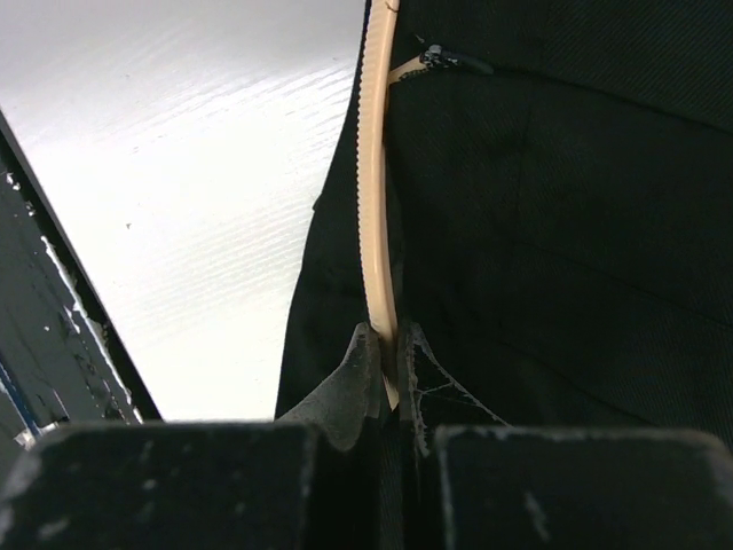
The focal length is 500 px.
* **the spot at pixel <369, 97> depth value:** 13 cm
* **depth reading for the spot at pixel <220, 152>:** 24 cm
* **the spot at pixel <625, 297> depth value:** 18 cm
* **the spot at pixel <510, 383> range from camera:** 20 cm
